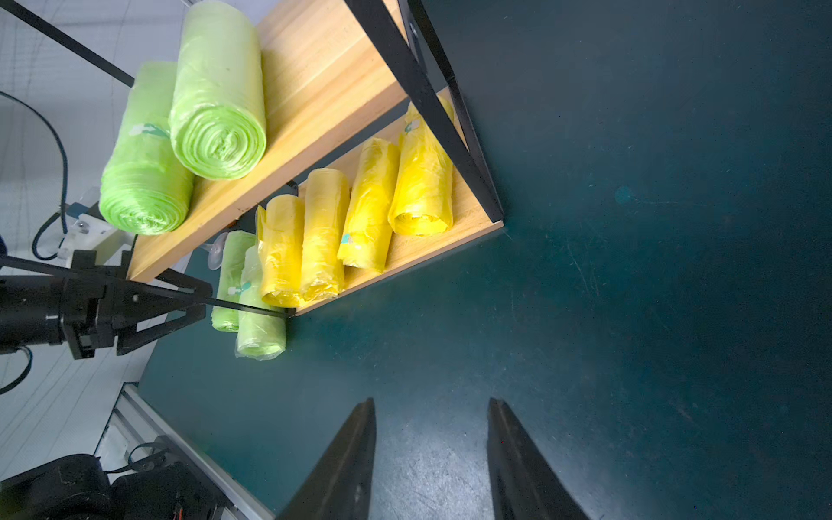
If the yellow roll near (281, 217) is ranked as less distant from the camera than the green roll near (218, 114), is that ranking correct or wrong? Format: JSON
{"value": "wrong"}

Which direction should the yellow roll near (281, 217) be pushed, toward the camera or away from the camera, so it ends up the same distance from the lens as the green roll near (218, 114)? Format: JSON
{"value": "toward the camera"}

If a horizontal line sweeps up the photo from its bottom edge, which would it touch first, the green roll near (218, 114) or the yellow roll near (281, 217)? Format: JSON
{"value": "the yellow roll"}

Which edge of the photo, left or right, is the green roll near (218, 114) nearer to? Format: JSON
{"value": "left"}

